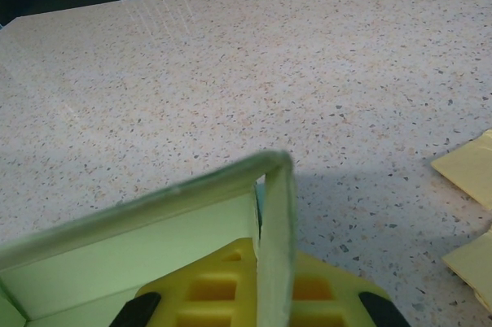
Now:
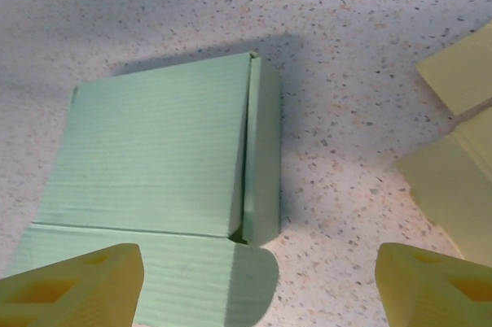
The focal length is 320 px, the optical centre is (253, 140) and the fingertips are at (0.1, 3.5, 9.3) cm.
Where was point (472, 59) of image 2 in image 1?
[482, 159]
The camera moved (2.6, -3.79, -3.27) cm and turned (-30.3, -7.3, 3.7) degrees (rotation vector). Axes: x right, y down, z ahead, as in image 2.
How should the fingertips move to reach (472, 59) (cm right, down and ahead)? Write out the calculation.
In image 1: (482, 159)
Lens distortion: small
Without the rotation = (482, 159) rotated by (30.3, 7.3, -3.7) degrees = (586, -54)
Shift in x = 586 - 472 = 114 px
Pixels from centre = 586 - 253 = 333 px
Depth = (focal length * move right - pixels from centre * move ahead) / shift = (320 * 2.6 - 333 * (-3.27)) / 114 = (832 - (-1088.91)) / 114 = 1920.91 / 114 = 16.9 cm
Right of the camera = (x - centre x) * depth / focal length = (472 - 253) * 16.9 / 320 = 11.6 cm
Down from the camera = (y - centre y) * depth / focal length = (59 - 140) * 16.9 / 320 = -4.3 cm
From the fingertips = (right, down, depth) - fingertips = (11.6, -4.3, 16.9) - (0.1, 3.5, 9.3) = (11.5, -7.8, 7.6) cm
Between the fingers? no
